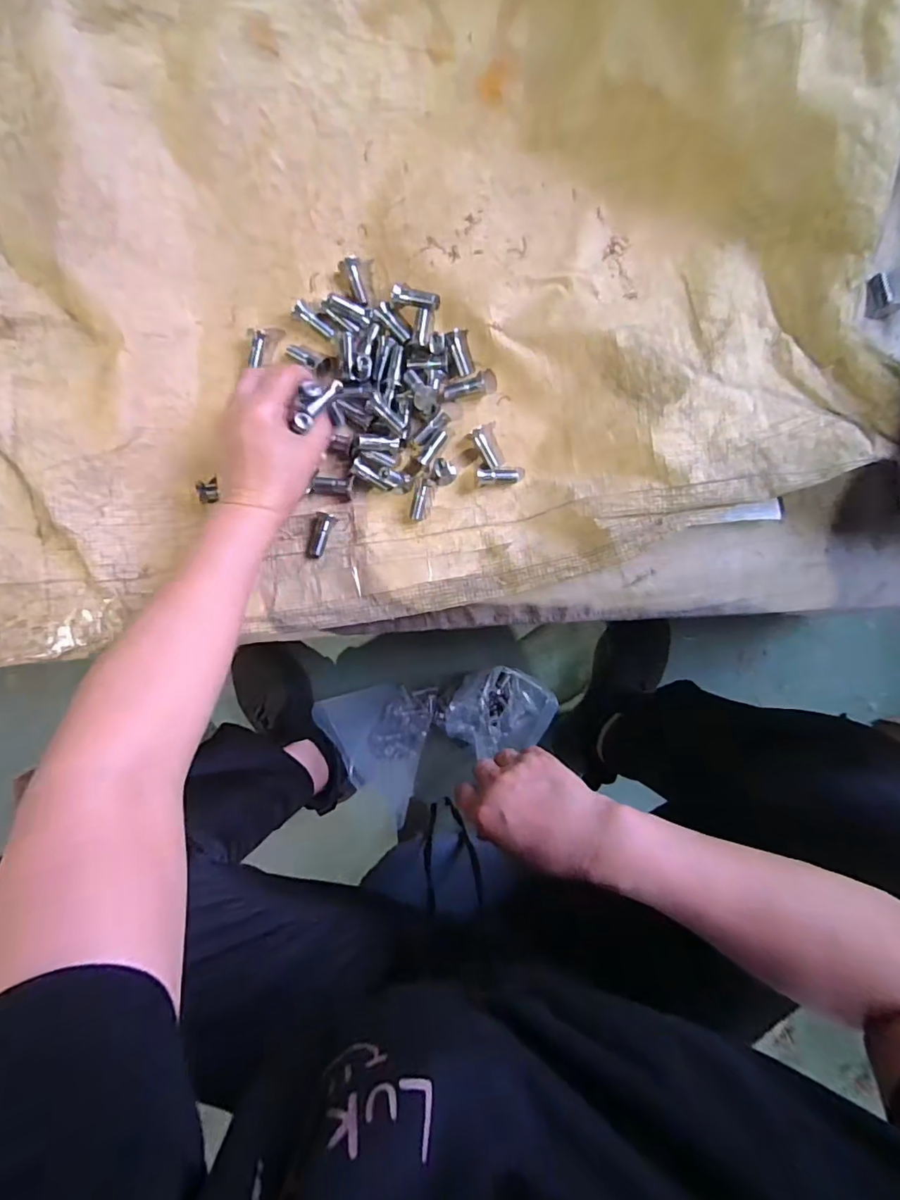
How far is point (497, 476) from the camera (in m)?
0.423
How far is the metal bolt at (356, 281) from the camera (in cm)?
43.6
